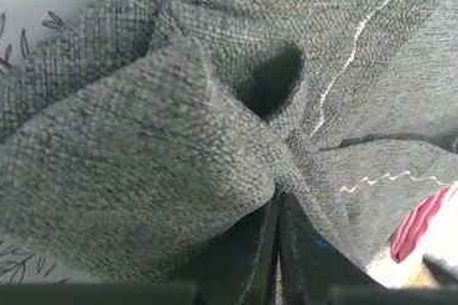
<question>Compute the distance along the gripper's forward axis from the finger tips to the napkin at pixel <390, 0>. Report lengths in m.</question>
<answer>about 0.026m</answer>
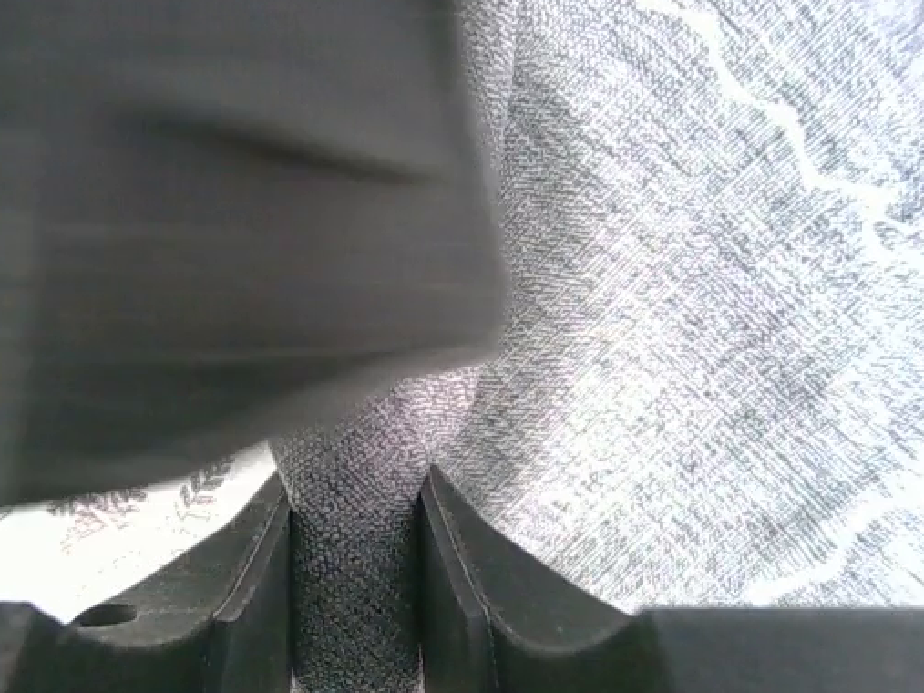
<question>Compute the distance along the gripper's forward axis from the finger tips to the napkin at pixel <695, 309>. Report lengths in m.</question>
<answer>about 0.025m</answer>
